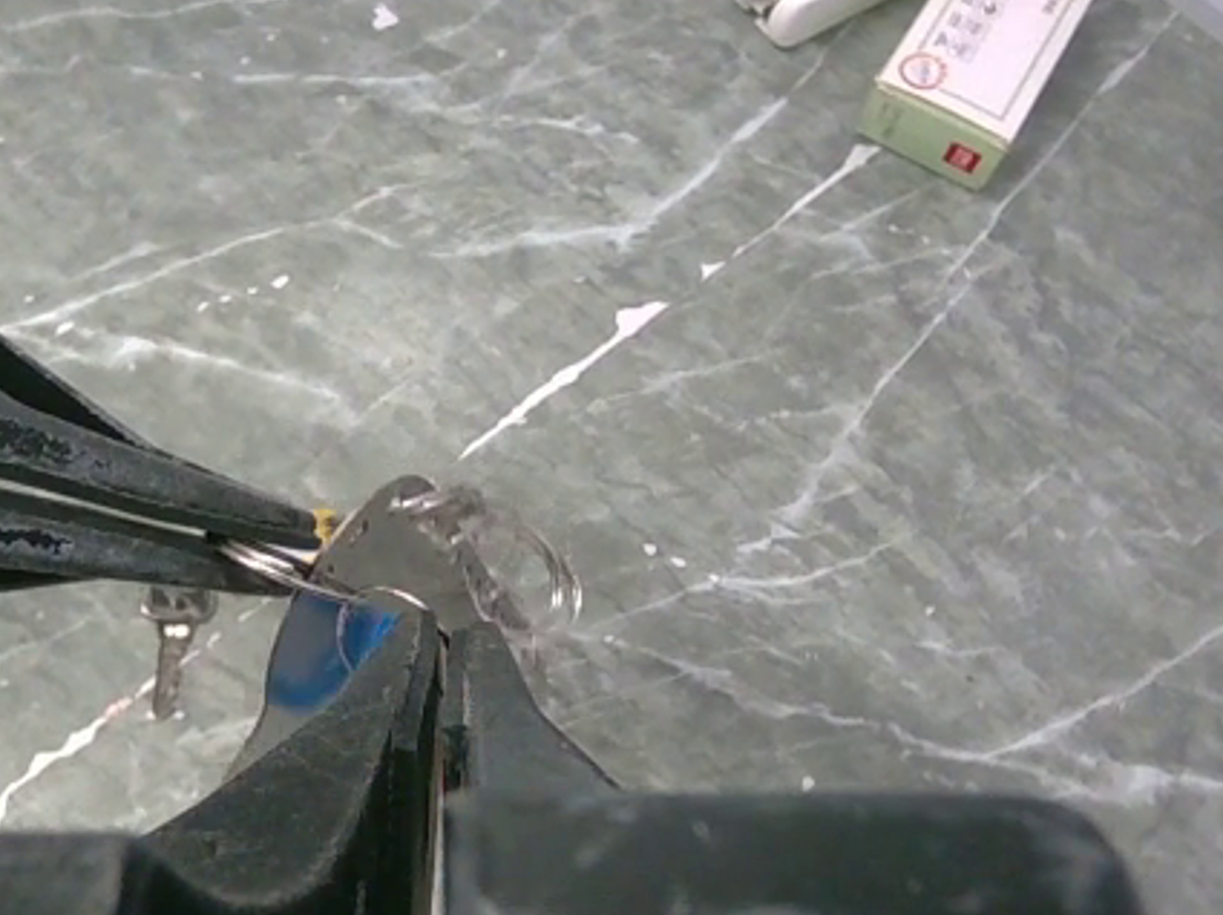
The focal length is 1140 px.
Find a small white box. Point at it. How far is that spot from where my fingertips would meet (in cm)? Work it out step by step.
Where the fingertips would meet: pixel (472, 629), depth ≈ 14.9 cm
Small white box: pixel (985, 44), depth ≈ 43.1 cm
Ahead = object depth - fingertip depth = 43.1 - 14.9 = 28.2 cm
Right of the fingertips ≈ 19.1 cm
Down from the fingertips ≈ -19.2 cm
Straight-line distance = sqrt(ahead^2 + right^2 + down^2) = sqrt(28.2^2 + 19.1^2 + (-19.2)^2) = 39.1 cm
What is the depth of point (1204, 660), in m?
0.381
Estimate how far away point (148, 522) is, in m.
0.146
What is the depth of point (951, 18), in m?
0.436
